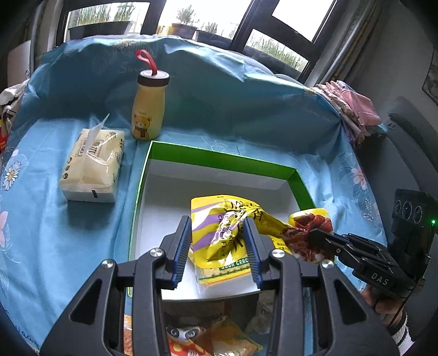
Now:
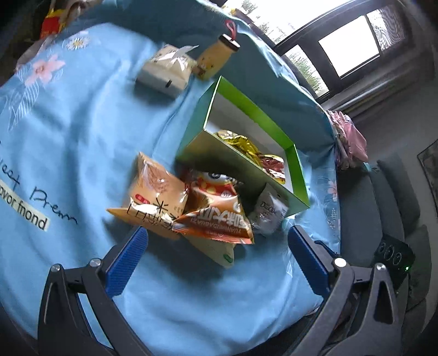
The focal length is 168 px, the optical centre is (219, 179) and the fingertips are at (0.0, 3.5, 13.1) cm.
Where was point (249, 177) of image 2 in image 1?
[230, 298]
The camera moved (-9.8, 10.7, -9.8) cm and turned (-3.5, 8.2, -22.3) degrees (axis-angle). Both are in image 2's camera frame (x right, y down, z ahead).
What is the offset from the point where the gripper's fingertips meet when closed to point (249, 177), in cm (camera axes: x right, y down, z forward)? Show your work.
In image 1: (230, 298)
Lens distortion: too large to triangulate
Estimated depth ≈ 24.5 cm
Right of the camera = (x − centre x) × depth ÷ focal length = (249 − 219) × 24.5 ÷ 168 = 4.4 cm
Down from the camera = (y − centre y) × depth ÷ focal length = (177 − 179) × 24.5 ÷ 168 = -0.3 cm
From the fingertips = (right, down, depth) − fingertips = (4.4, -0.3, 24.5) − (0.0, 3.5, 13.1) = (4.4, -3.8, 11.4) cm
Would closing now pinch that exact spot? no
